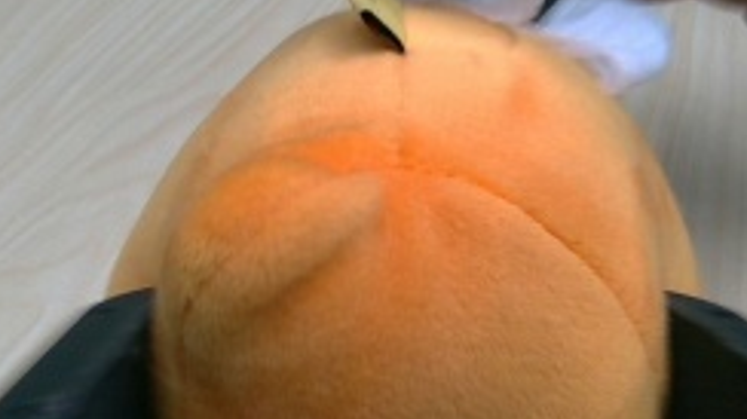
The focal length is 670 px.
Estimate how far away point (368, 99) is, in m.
0.09
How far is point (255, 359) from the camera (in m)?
0.08
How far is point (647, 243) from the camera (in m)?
0.09
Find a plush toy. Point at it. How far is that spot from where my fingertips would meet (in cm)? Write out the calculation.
Where the fingertips would meet: pixel (399, 328), depth: about 11.4 cm
Plush toy: pixel (408, 246), depth: about 7.5 cm
Forward = object depth - fingertip depth = 7.5 - 11.4 = -3.9 cm
Right of the fingertips: about -0.2 cm
Down from the fingertips: about -1.2 cm
Distance = sqrt(forward^2 + right^2 + down^2) = sqrt((-3.9)^2 + (-0.2)^2 + (-1.2)^2) = 4.1 cm
